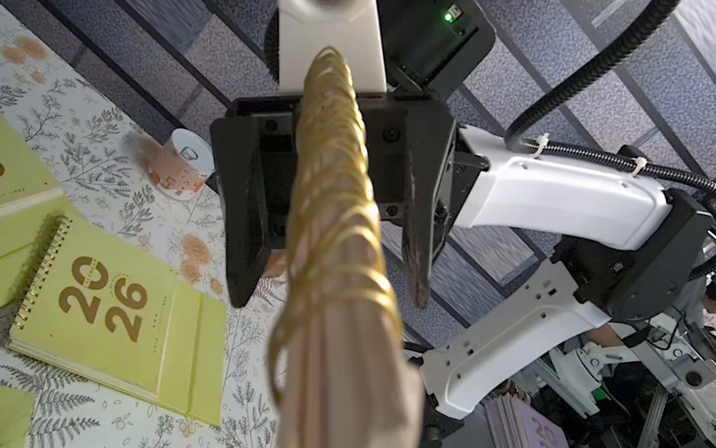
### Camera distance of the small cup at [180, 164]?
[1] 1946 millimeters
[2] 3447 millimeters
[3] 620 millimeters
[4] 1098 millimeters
3

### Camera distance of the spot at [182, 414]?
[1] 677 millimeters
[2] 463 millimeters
2

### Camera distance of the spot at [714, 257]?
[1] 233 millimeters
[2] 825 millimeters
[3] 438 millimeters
3

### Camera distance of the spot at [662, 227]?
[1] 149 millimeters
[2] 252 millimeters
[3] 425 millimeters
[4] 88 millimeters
3

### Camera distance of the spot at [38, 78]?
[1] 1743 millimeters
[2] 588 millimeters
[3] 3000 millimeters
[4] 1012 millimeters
2

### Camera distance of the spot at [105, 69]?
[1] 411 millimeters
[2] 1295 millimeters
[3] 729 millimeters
3

